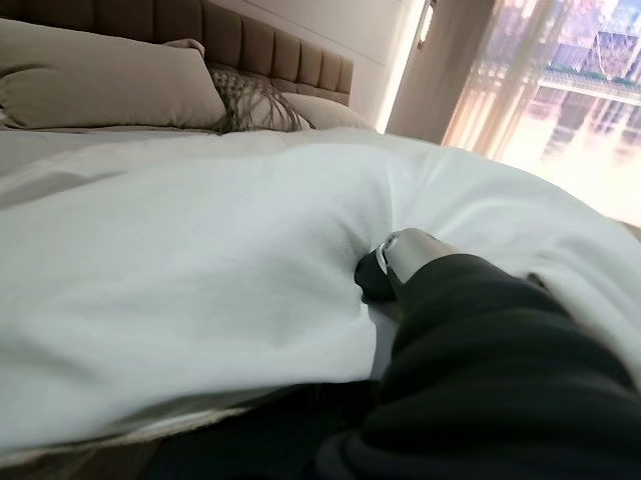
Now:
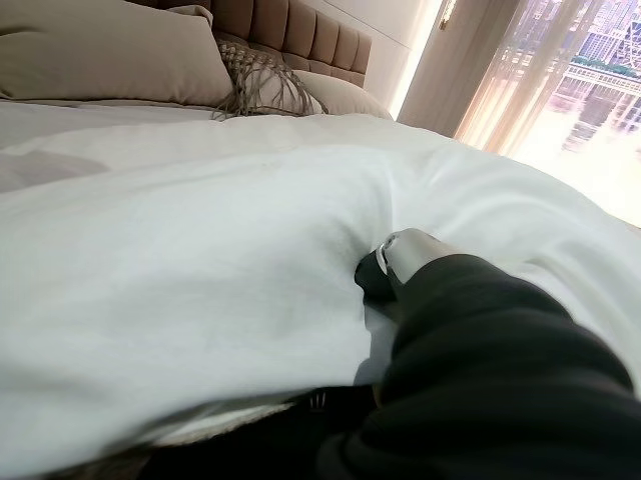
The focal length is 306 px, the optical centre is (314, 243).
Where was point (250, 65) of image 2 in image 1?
[241, 90]
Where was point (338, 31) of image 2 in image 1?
[321, 56]
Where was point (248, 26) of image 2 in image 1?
[238, 56]
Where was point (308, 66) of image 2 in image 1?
[295, 89]
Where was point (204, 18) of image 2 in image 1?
[196, 50]
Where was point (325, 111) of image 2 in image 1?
[312, 128]
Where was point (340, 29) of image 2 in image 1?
[323, 54]
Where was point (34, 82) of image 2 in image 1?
[45, 113]
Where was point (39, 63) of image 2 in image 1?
[49, 96]
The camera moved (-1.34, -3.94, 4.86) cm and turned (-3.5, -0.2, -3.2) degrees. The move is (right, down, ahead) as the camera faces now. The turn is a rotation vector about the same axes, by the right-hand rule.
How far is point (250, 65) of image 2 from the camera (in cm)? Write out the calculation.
In image 1: (241, 90)
Lens distortion: small
Corrected for the turn = (241, 90) rotated by (3.5, 0.2, 3.2) degrees = (249, 62)
Disparity in y = 62 - 65 = -3 px, too small to triangulate
Depth ~ 102.3 cm
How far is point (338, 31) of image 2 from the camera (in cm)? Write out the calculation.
In image 1: (321, 56)
Lens distortion: small
Corrected for the turn = (321, 56) rotated by (3.5, 0.2, 3.2) degrees = (334, 30)
Disparity in x = 334 - 338 = -4 px, too small to triangulate
Depth ~ 158.3 cm
